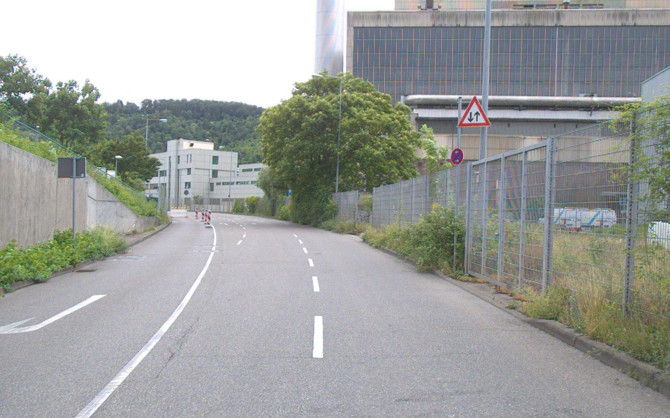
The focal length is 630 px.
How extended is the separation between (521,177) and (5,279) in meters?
10.1

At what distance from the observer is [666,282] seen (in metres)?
6.25

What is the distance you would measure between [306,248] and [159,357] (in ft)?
64.9

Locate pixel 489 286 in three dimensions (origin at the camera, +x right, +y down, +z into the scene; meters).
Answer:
(3.32, 1.59, 13.49)

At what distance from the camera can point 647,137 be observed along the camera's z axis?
285 inches

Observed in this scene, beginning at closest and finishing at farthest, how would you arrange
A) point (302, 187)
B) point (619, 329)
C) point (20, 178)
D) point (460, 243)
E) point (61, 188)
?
point (619, 329)
point (460, 243)
point (20, 178)
point (61, 188)
point (302, 187)

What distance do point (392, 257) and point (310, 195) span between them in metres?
33.4

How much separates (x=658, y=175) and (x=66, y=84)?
1608 inches

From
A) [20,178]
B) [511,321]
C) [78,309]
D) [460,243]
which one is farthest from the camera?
[20,178]

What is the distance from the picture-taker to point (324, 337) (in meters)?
7.83

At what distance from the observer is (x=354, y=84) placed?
56515 millimetres

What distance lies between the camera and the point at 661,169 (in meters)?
6.88

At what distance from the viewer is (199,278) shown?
48.7 feet

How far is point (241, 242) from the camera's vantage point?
30.4 meters

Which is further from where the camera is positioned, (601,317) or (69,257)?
(69,257)

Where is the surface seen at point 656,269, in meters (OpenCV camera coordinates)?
(3.56, 0.64, 6.88)

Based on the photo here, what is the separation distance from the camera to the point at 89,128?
4102 centimetres

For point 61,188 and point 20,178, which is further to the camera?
point 61,188

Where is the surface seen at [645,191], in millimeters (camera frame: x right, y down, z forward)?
(3650, -196, 7342)

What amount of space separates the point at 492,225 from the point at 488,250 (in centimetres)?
58

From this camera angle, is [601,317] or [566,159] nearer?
[601,317]

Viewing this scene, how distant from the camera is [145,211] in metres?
40.0

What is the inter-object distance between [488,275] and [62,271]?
34.6 ft
